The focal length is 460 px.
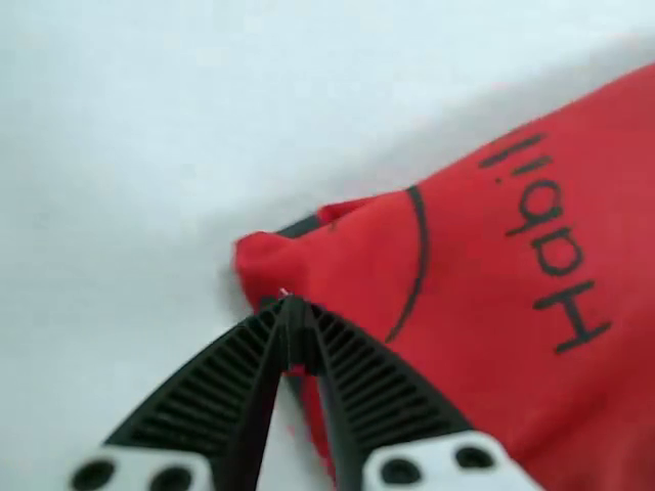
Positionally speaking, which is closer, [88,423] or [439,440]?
[439,440]

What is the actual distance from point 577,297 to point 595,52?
9.1 cm

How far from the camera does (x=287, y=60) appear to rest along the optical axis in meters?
0.178

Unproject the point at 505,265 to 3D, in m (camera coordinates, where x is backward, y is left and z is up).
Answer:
(-0.168, -0.065, -0.007)

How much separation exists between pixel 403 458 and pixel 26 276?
0.181 metres

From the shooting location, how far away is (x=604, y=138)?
6.51 inches

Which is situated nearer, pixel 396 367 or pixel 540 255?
pixel 396 367

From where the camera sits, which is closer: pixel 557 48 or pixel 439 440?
pixel 439 440

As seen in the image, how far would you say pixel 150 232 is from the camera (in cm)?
18.5

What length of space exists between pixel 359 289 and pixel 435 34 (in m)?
0.100

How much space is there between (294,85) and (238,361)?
0.385 ft

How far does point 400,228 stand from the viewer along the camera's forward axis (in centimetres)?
17.2

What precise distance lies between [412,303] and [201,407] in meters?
0.102

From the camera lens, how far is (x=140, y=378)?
193 millimetres

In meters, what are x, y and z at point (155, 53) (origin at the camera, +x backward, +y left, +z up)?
(-0.180, 0.067, 0.074)

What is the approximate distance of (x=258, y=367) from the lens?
0.101 m

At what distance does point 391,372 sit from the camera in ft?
0.321

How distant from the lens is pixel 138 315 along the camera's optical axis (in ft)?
0.622

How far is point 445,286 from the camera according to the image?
17.2 centimetres

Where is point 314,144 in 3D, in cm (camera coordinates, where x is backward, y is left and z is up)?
(-18.1, 0.5, 4.0)

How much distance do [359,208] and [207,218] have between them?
0.061 metres
